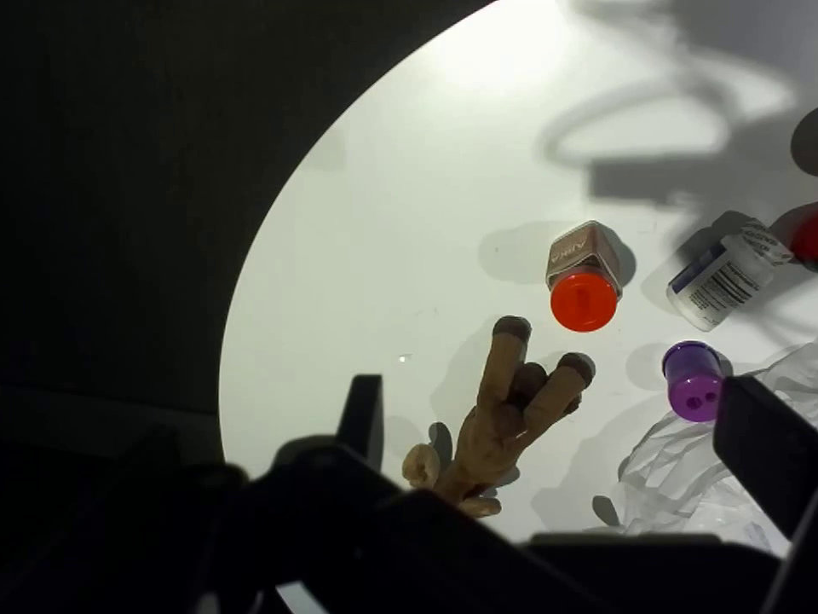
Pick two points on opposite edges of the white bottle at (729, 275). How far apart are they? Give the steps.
Actual size ~ 4.5 cm
Edge pixels: (709, 250), (748, 299)
Size in the image = sqrt((748 - 709)**2 + (299 - 250)**2) = 63 px
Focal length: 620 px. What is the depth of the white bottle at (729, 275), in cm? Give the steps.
Depth = focal length * actual size / size in the image = 620 * 4.5 / 63 = 44.3 cm
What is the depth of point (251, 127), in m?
1.31
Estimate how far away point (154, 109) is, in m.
1.34
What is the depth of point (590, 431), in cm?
58.5
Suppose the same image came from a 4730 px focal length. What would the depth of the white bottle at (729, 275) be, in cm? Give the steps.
Depth = focal length * actual size / size in the image = 4730 * 4.5 / 63 = 337.9 cm
